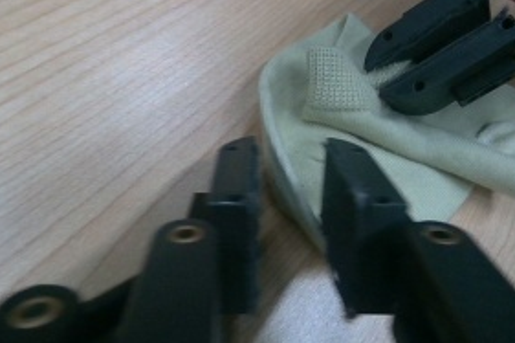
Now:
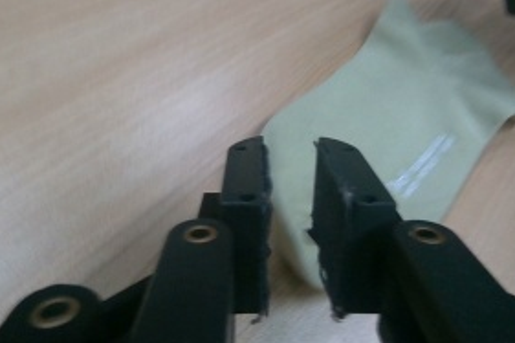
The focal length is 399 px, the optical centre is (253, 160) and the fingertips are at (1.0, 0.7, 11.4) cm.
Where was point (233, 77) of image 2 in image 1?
[210, 14]
